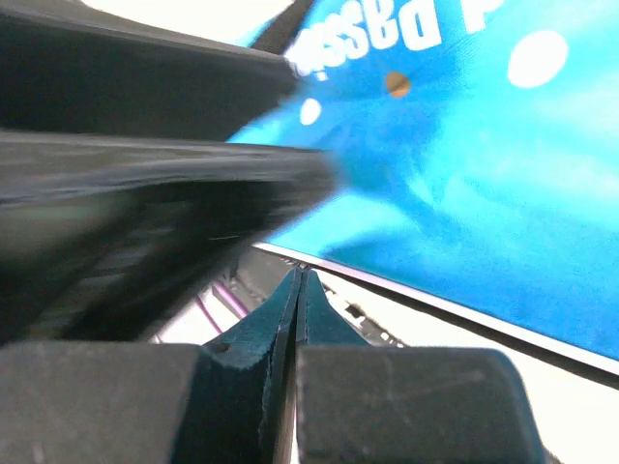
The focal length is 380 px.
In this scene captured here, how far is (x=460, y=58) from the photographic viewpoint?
0.129 m

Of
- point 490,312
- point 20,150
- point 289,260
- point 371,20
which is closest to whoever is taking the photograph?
point 20,150

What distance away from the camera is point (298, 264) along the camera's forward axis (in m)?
0.261

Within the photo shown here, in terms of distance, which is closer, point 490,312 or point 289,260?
point 490,312

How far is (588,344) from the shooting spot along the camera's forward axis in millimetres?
139

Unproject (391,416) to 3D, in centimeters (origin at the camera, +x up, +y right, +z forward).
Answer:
(-1.5, 0.6, 3.0)

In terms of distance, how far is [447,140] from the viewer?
5.72 inches

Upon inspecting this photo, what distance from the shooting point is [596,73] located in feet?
0.345

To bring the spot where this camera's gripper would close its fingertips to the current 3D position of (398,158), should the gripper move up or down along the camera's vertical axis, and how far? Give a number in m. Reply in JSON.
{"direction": "up", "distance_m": 0.050}

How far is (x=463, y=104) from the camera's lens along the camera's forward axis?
0.443 ft

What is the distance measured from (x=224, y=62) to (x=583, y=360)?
16.2 centimetres

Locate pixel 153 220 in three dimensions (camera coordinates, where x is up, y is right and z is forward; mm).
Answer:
(2, -35, 82)

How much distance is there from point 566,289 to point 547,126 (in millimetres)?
60

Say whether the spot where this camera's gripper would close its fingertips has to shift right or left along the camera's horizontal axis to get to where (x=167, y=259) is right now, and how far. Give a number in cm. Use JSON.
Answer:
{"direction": "left", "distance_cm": 3.1}

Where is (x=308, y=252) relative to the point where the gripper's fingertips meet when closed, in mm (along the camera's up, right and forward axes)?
(4, 0, 97)

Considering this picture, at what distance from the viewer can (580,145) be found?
11.5 centimetres

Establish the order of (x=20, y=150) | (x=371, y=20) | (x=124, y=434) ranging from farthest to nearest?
(x=371, y=20)
(x=20, y=150)
(x=124, y=434)

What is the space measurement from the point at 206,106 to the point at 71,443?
8.8 cm

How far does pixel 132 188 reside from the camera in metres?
0.073

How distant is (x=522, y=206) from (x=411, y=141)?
49 mm

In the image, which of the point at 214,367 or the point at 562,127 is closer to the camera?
the point at 214,367

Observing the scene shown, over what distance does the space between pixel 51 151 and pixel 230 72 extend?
0.048 meters

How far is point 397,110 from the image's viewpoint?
15.5cm

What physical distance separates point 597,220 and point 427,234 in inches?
2.54

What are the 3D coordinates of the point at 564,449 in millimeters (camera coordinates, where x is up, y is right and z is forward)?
(-99, 111, 169)

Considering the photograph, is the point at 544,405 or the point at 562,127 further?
the point at 544,405

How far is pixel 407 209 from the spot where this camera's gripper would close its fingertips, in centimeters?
5.9
